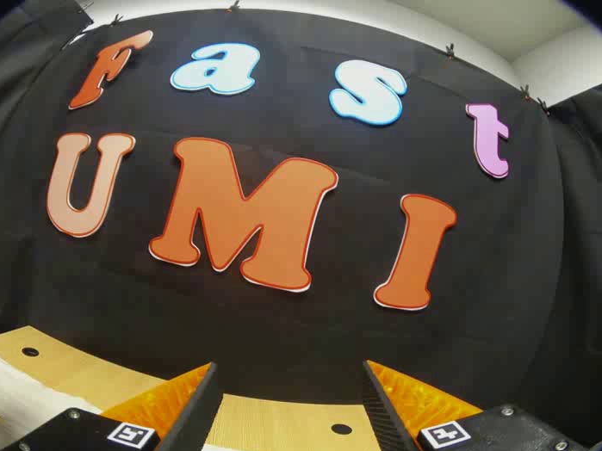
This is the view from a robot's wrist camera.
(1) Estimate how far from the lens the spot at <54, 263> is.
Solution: Approximately 0.456 meters.
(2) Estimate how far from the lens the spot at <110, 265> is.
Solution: Approximately 0.486 meters.
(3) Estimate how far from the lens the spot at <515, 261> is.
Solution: Approximately 0.623 meters.
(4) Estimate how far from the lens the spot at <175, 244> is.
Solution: Approximately 0.501 meters.
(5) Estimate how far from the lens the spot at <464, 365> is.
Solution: Approximately 0.597 meters.
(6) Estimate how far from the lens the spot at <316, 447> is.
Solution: Approximately 0.384 meters.
